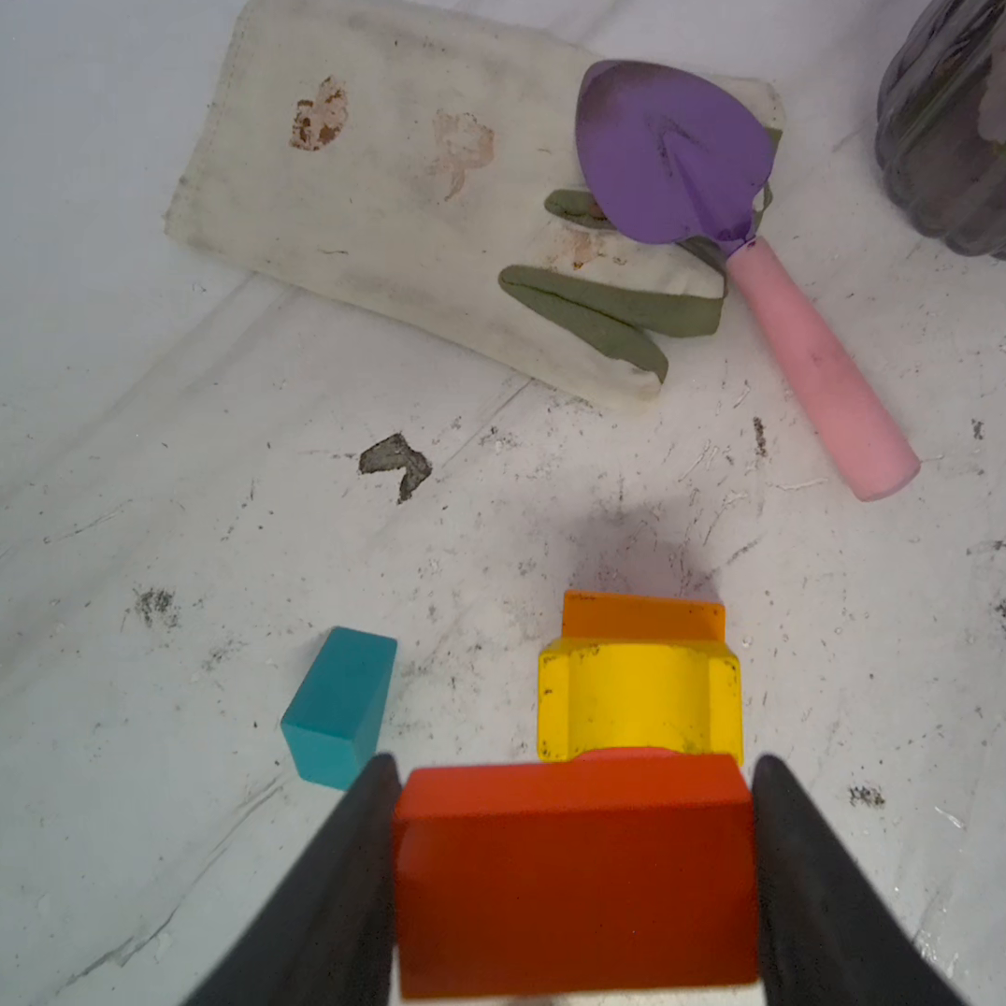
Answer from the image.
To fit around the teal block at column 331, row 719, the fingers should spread 0.03 meters.
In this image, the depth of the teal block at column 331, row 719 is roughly 0.24 meters.
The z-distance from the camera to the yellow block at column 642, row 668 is 0.18 meters.
